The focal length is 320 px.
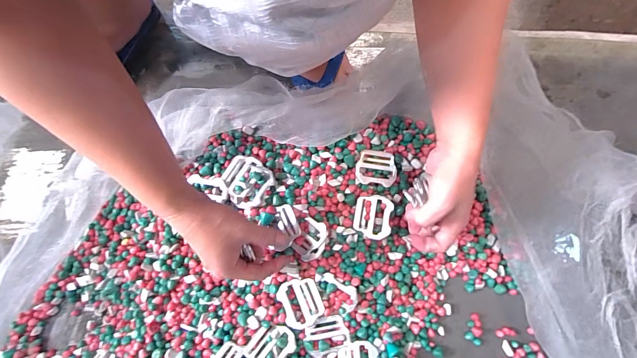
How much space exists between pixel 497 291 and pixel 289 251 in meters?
0.285

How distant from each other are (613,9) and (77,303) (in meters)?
1.197

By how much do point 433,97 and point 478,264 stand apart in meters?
0.242

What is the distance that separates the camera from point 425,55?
32.9cm

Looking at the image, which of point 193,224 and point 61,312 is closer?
point 193,224

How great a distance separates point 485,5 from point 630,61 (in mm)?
434

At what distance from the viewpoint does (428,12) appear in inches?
12.26

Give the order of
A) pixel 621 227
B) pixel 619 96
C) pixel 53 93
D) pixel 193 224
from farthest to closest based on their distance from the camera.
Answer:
pixel 619 96 > pixel 621 227 > pixel 193 224 > pixel 53 93

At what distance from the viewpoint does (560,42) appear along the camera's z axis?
537mm

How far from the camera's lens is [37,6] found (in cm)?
21.5

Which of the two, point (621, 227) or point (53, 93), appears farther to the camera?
point (621, 227)

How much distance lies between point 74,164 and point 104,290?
6.75 inches

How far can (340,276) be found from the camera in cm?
40.7

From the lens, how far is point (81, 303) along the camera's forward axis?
425 mm

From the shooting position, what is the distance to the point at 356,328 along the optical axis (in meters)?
0.397

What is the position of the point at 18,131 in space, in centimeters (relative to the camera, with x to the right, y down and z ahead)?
(-45.6, -7.2, 48.3)

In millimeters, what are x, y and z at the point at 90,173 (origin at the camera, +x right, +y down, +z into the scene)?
(-311, -7, 435)

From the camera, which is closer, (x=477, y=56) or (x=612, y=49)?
(x=477, y=56)

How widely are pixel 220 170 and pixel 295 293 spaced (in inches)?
7.64

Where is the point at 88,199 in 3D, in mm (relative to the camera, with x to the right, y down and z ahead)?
(-316, 29, 438)

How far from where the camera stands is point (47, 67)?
0.220 meters

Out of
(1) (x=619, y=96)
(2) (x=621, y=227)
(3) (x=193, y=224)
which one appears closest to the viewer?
(3) (x=193, y=224)

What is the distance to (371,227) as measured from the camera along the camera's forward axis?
414 millimetres
